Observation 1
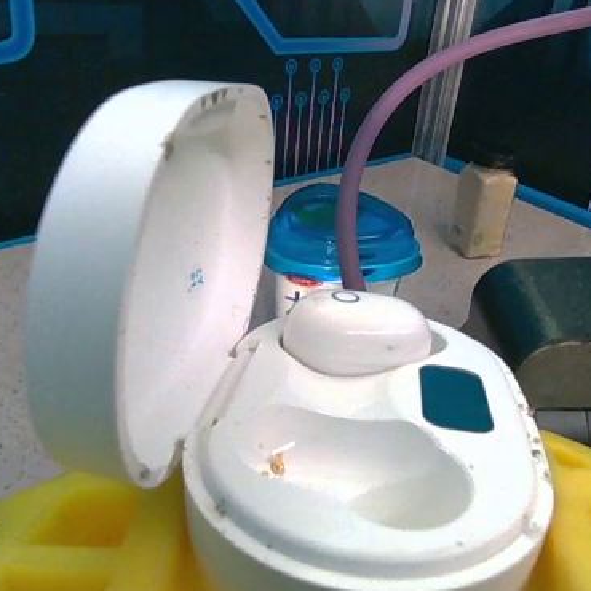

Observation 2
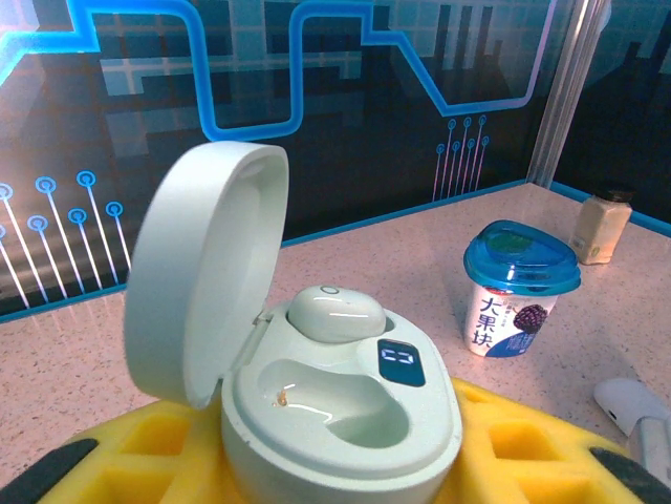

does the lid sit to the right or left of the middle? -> left
